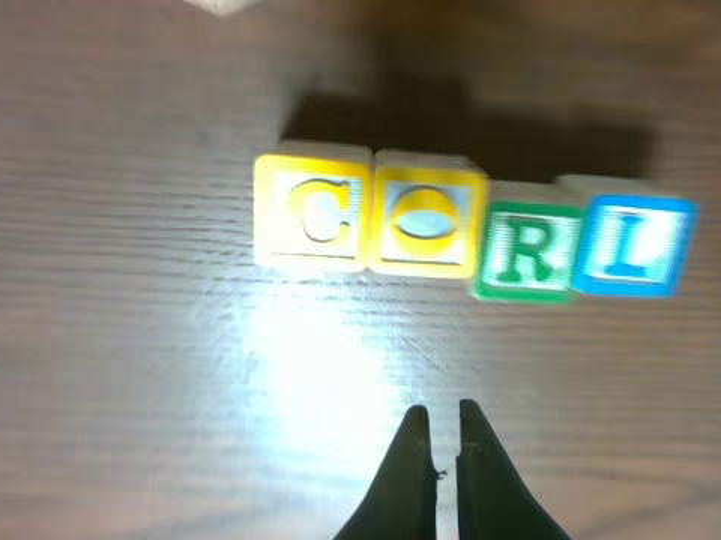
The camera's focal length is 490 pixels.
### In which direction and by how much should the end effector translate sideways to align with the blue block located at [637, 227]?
Right by 5.9 cm.

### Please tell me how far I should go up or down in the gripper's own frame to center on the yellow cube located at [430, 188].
Up by 3.7 cm.

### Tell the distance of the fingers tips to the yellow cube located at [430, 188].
6.5 cm.

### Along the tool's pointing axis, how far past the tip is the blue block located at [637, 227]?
6.0 cm.

